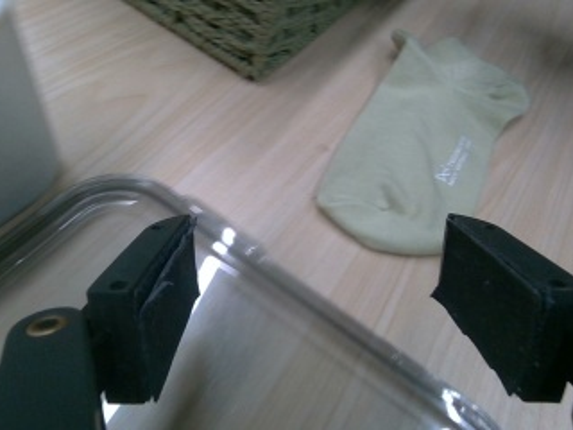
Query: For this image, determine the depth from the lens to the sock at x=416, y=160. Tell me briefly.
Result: Depth: 20.8 cm.
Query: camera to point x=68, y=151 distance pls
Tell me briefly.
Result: Depth: 16.7 cm.
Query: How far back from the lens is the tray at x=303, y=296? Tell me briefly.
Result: The tray at x=303, y=296 sits about 15.4 cm away.
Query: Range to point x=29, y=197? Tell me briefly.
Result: Its depth is about 14.6 cm.
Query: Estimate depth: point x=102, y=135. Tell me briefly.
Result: Around 17.5 cm.
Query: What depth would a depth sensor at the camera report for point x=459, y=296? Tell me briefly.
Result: Its depth is about 9.2 cm.
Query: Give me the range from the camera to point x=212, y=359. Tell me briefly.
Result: Point x=212, y=359 sits about 13.5 cm away.
